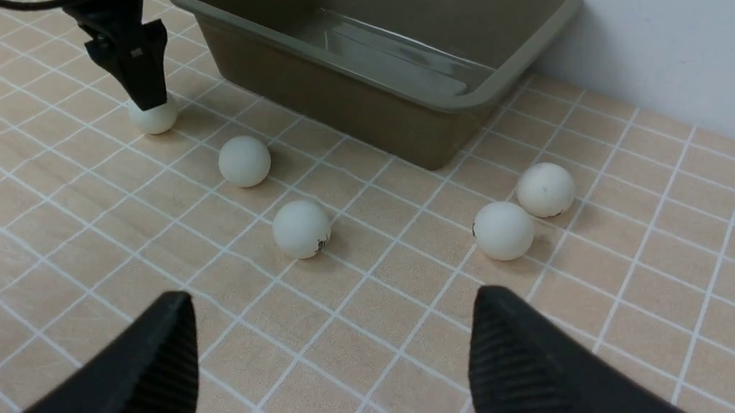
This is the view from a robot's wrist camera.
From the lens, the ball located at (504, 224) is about 42.7 centimetres away.
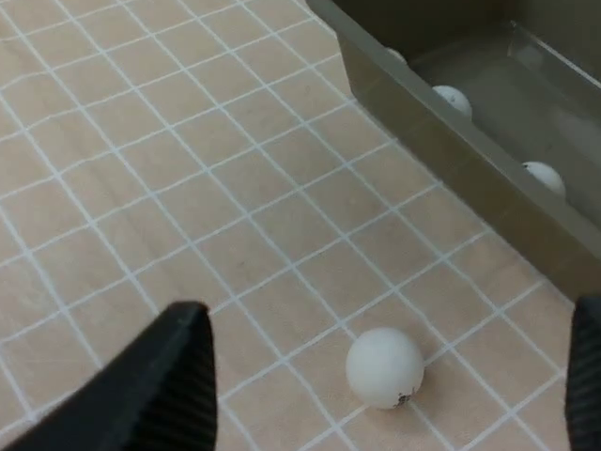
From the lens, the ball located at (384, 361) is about 42.2 centimetres away.
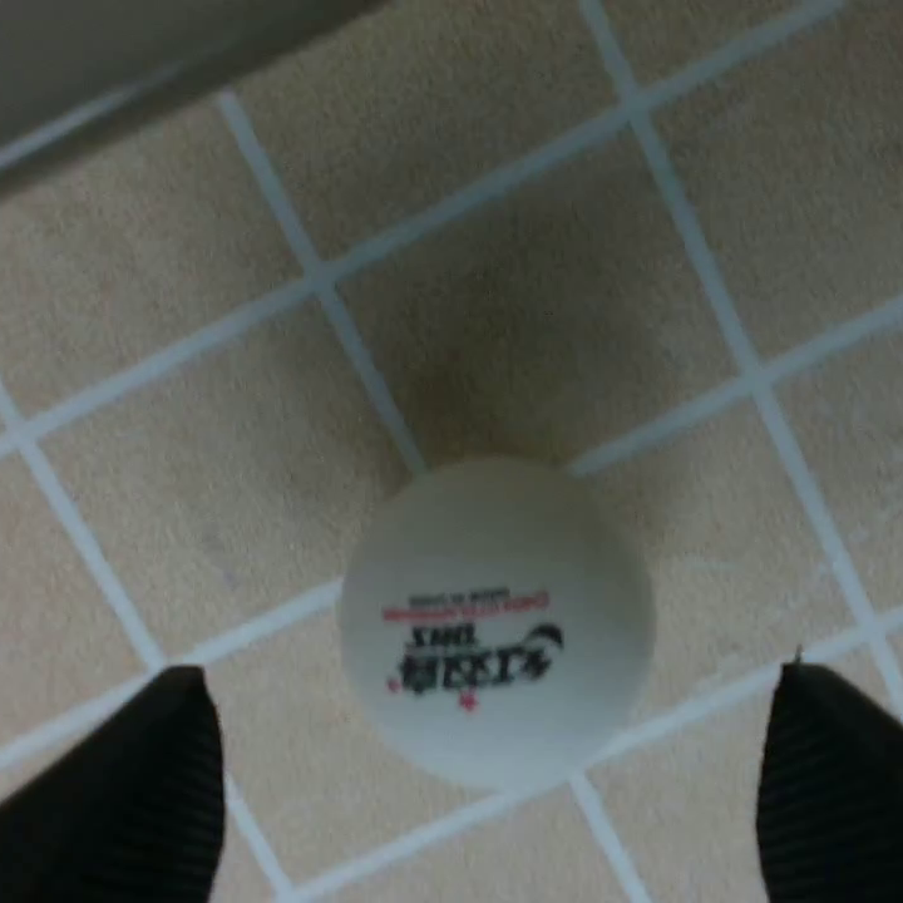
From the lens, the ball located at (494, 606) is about 12.1 centimetres away.
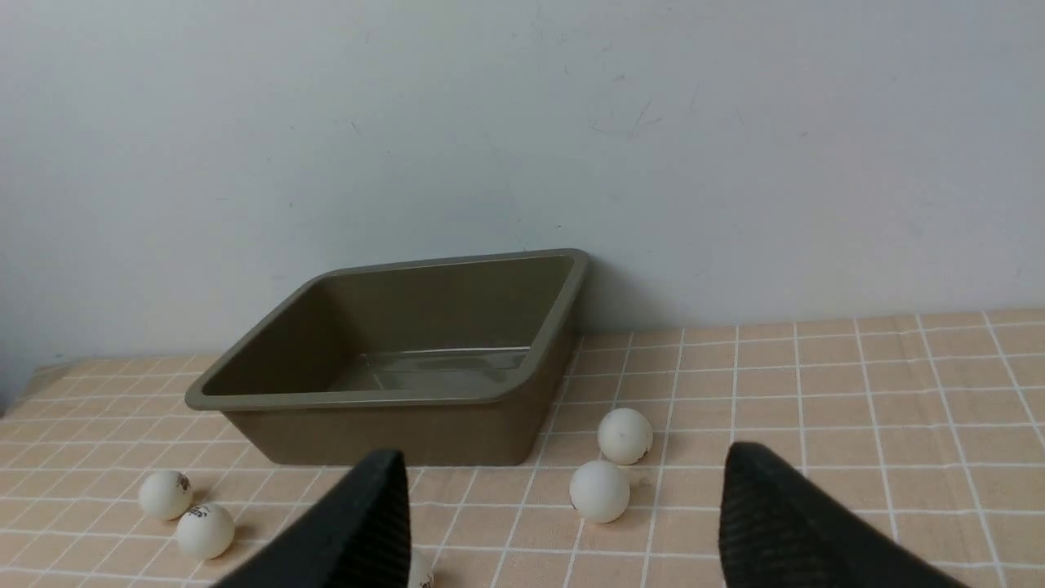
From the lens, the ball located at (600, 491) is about 47.3 centimetres away.
